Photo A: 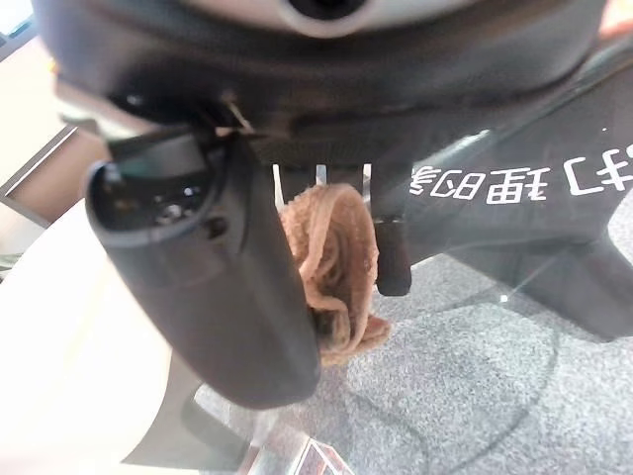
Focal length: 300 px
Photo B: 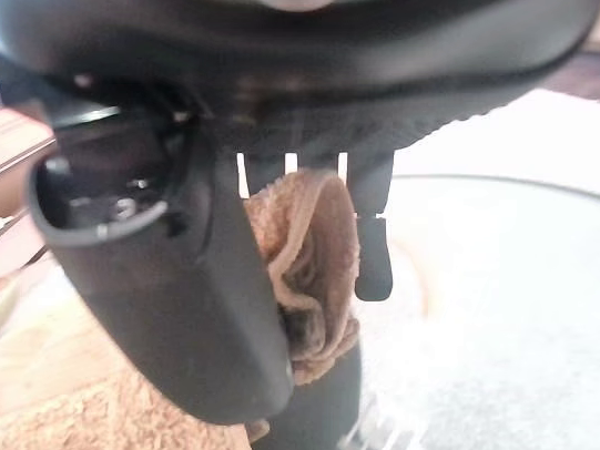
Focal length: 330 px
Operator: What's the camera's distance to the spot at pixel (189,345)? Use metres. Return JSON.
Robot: {"answer_m": 0.065}
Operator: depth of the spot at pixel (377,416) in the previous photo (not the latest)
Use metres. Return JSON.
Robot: {"answer_m": 0.455}
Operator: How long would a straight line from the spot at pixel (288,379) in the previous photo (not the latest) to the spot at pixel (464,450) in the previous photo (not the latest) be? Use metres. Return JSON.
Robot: {"answer_m": 0.420}
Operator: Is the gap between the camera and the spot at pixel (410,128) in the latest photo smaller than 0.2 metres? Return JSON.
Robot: {"answer": true}
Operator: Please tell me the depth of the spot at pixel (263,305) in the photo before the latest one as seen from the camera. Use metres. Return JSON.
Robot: {"answer_m": 0.066}
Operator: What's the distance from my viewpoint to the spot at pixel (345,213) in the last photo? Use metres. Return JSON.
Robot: {"answer_m": 0.089}
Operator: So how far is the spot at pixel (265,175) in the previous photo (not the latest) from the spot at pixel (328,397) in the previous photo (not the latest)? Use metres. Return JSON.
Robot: {"answer_m": 0.537}
